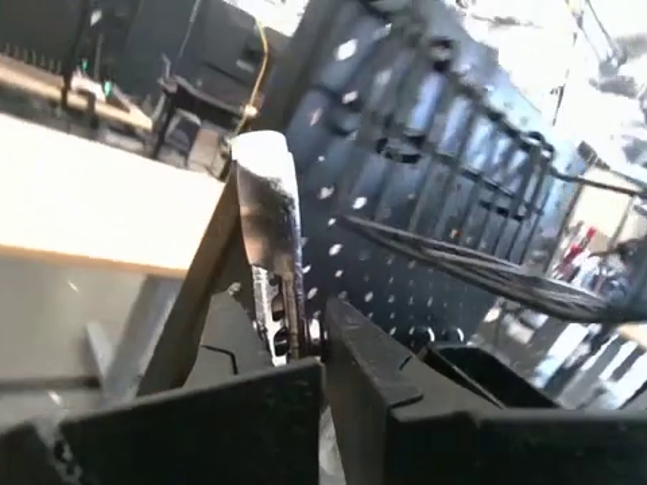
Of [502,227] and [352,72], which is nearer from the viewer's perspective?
[352,72]

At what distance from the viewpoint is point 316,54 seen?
172 millimetres

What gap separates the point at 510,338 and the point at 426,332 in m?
2.041

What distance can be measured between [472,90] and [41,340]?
1838 mm

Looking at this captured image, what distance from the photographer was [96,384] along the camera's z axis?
1.527 m

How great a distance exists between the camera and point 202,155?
2884mm

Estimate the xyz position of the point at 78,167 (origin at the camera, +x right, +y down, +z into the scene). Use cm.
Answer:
(-65.3, -20.0, 111.3)

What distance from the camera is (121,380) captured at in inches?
58.47

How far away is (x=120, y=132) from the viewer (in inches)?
87.31

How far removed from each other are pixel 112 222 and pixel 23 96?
1.375 m

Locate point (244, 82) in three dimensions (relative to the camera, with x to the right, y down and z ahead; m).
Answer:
(-0.492, -0.991, 2.685)

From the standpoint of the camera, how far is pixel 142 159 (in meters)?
1.472

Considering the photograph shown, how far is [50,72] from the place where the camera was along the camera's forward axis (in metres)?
1.943

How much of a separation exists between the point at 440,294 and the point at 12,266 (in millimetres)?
2158

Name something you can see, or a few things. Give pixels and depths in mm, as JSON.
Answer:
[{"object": "peg board", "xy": [460, 160], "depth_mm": 251}]

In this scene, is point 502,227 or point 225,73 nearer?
point 502,227

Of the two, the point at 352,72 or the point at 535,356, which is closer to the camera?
the point at 352,72

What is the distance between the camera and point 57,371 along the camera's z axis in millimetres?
1494
